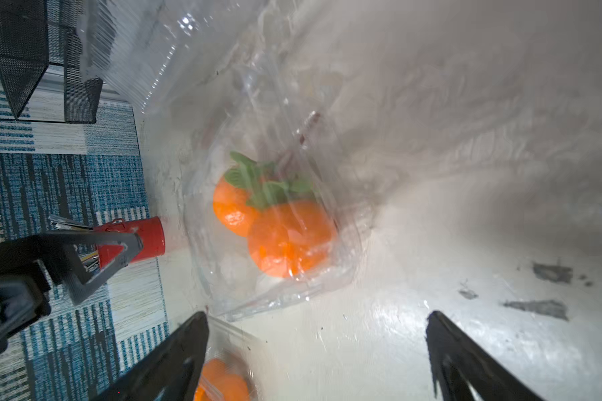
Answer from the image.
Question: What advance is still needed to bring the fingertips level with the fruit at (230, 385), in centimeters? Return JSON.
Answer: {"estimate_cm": 10}

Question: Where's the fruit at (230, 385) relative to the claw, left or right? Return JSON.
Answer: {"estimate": "left"}

